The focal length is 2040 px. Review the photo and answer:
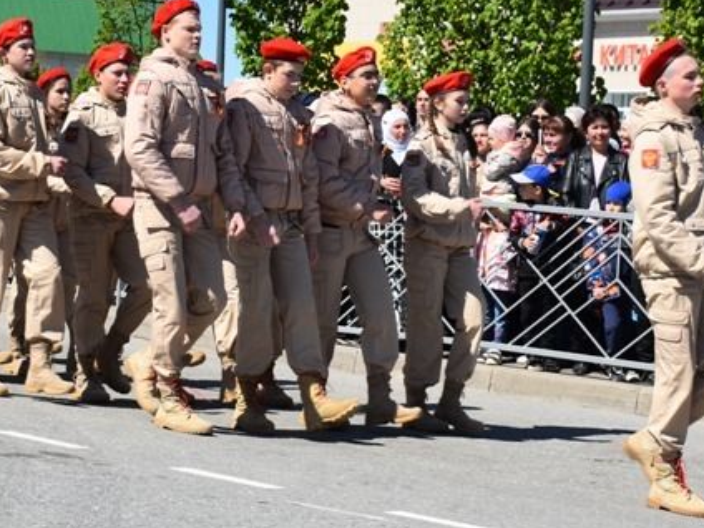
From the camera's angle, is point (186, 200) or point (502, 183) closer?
point (186, 200)

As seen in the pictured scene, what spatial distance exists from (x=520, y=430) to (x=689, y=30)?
4089 cm

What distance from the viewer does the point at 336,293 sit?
1121cm

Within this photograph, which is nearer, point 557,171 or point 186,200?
point 186,200

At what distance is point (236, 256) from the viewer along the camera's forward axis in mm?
10485

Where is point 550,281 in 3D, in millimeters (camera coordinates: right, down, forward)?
(1333, 117, 13807)

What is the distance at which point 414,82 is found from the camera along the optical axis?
2236 inches

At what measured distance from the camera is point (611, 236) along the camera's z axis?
44.2 feet

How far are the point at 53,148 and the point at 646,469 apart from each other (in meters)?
4.21

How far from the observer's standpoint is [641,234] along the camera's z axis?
876cm

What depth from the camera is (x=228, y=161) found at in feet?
34.5

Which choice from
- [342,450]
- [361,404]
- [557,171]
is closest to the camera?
[342,450]

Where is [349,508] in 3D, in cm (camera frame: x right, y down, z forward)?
(-1, 98, 820)

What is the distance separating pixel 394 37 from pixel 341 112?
46343 millimetres

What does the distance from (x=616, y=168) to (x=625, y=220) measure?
110cm

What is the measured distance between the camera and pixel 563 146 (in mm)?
14339

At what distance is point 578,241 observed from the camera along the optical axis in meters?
13.6

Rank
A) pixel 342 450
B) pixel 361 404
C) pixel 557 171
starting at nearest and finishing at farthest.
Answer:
pixel 342 450
pixel 361 404
pixel 557 171

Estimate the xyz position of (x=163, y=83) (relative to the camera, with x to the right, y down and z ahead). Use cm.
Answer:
(-95, -91, 1031)

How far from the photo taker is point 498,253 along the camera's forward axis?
46.2ft

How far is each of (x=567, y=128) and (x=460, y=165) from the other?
128 inches

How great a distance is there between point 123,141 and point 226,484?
2794mm

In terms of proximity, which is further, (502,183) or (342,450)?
(502,183)
